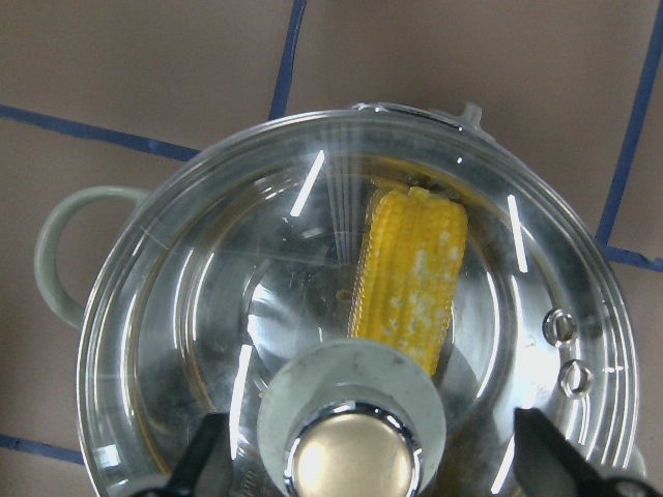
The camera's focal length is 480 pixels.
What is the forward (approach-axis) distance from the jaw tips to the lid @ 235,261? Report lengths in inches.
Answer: Roughly 5 inches
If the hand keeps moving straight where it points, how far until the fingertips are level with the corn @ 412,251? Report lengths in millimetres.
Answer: Roughly 87 millimetres
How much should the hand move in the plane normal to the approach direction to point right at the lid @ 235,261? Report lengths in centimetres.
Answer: 7 centimetres left and 4 centimetres up
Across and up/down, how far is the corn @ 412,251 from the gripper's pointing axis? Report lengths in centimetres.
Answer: 3 centimetres right and 5 centimetres up
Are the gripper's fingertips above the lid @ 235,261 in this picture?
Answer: No
